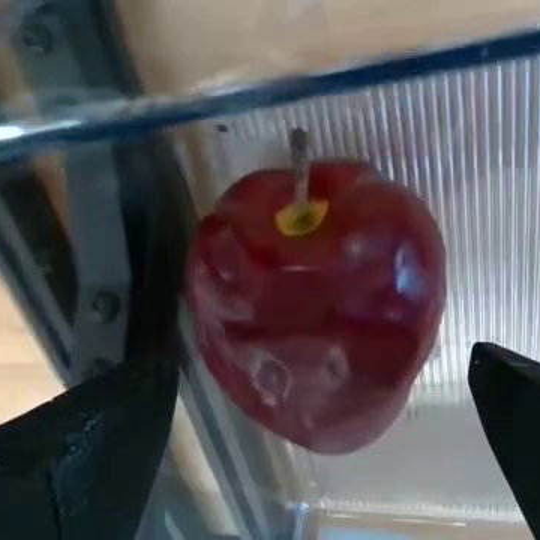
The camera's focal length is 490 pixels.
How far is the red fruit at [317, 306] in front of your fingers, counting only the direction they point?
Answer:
8 millimeters
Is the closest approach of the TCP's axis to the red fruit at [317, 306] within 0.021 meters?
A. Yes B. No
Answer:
A. Yes
